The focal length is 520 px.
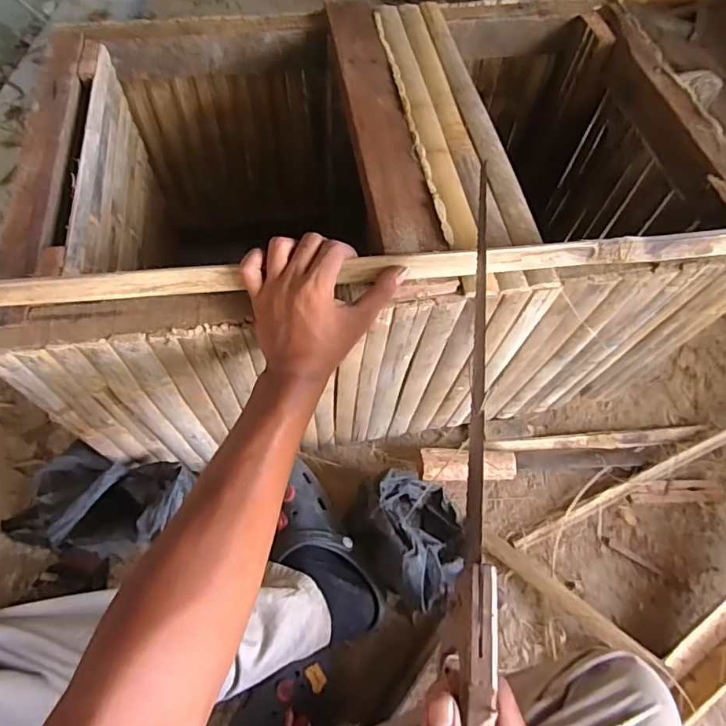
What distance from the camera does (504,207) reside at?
0.508m

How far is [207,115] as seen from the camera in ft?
2.466

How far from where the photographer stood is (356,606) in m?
0.667

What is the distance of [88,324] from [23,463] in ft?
1.601

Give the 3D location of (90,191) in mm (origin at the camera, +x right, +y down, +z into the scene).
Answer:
(-287, -183, 520)

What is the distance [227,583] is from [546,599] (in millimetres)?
585

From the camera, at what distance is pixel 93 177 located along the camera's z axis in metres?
0.531

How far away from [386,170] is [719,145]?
15.22 inches

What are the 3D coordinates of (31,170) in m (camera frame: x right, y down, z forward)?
(-0.336, -0.196, 0.496)

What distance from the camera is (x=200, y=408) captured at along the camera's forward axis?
58.2 centimetres

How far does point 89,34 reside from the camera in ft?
1.972

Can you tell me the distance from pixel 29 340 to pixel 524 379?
564 mm

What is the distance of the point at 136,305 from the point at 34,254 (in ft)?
0.393

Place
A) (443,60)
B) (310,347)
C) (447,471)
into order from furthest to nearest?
(447,471) → (443,60) → (310,347)

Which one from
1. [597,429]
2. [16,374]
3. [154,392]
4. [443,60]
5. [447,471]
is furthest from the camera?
[597,429]

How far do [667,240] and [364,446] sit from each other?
1.654ft

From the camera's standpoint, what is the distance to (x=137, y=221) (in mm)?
675

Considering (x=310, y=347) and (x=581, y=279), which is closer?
(x=310, y=347)

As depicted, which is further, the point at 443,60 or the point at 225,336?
the point at 443,60

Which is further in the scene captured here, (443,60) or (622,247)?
(443,60)

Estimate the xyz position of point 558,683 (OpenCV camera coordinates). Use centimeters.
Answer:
(20.2, 32.8, 58.1)

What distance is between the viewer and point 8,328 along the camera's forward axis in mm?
428

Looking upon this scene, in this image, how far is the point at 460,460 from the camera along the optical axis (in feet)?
2.593
